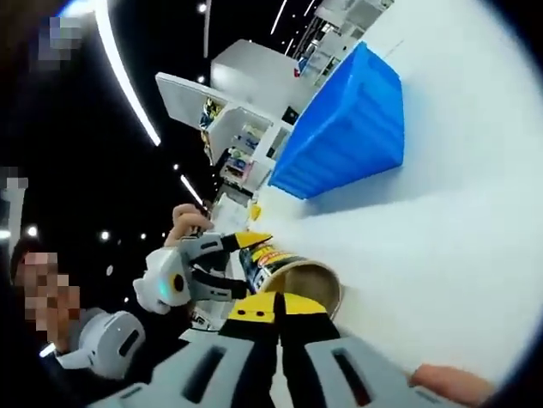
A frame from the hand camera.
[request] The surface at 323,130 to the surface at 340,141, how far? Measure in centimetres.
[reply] 1.8 cm
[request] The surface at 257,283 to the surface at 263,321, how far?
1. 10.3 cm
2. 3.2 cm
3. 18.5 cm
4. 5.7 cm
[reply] 4
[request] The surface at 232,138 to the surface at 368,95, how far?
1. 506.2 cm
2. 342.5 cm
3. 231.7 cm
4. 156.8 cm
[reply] 4
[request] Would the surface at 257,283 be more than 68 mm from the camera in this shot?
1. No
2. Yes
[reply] 2
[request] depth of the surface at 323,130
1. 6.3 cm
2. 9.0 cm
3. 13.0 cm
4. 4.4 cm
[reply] 3
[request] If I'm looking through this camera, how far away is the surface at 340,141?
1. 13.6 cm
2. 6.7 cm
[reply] 1
